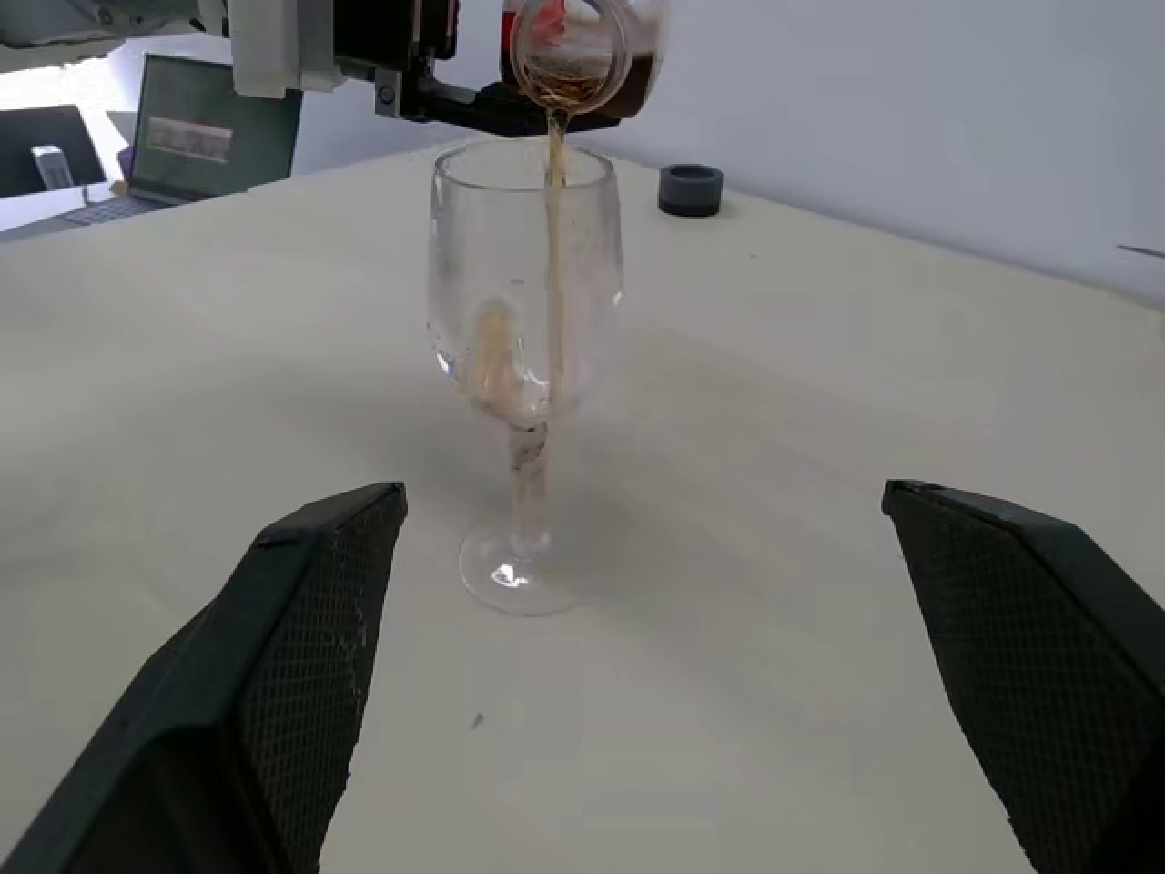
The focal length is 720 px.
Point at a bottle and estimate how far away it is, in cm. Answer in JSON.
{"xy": [579, 55], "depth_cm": 23.1}
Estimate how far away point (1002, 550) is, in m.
0.076
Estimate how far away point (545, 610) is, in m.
0.298
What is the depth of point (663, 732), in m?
0.255
